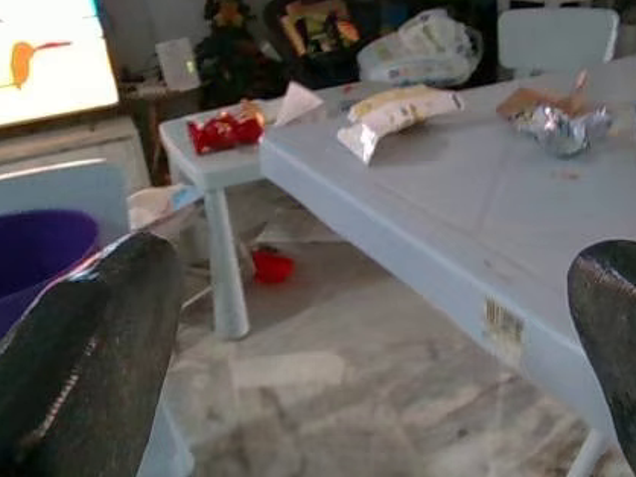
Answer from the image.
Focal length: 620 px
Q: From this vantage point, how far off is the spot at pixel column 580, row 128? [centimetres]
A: approx. 52.3 cm
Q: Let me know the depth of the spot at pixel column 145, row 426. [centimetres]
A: approx. 9.0 cm
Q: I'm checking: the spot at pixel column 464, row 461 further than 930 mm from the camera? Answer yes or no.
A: yes
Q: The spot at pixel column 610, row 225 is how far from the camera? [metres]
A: approx. 0.389 m
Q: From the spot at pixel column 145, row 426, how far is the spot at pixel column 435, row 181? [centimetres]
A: approx. 44.2 cm
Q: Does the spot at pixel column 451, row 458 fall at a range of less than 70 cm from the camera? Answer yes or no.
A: no
